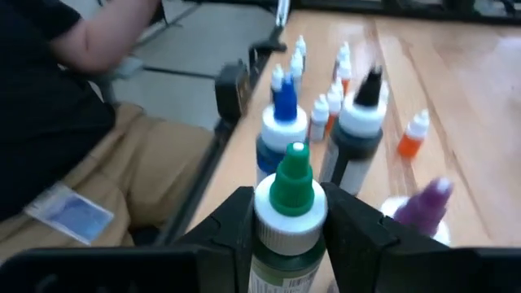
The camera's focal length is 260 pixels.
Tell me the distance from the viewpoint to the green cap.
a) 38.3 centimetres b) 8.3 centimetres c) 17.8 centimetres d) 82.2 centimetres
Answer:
b)
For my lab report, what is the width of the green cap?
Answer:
1.1 centimetres
